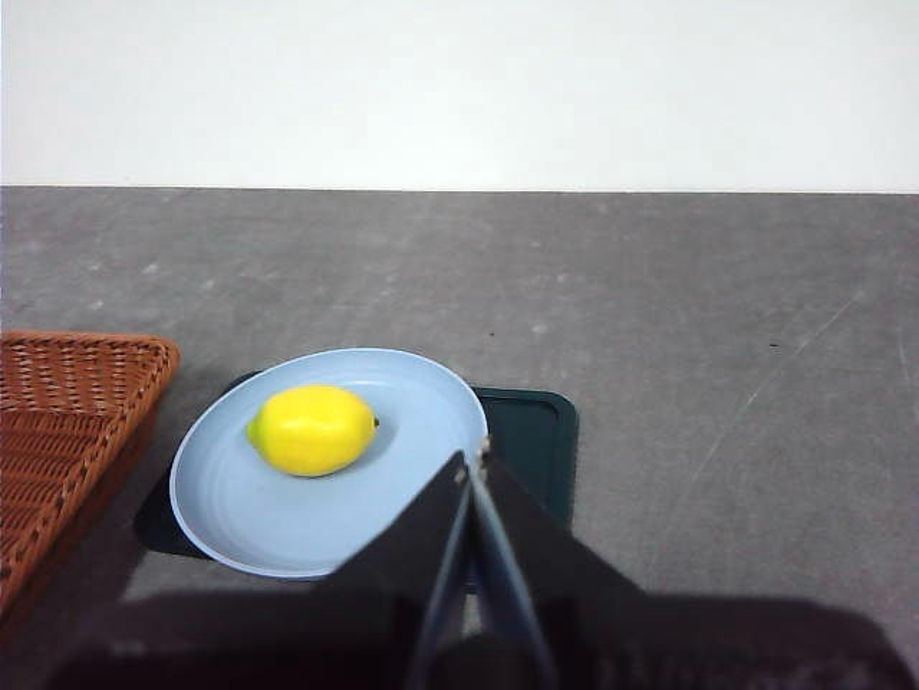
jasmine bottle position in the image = not in view
can see the black tray = true
light-blue plate (x, y) = (431, 404)
brown wicker basket pixel = (59, 419)
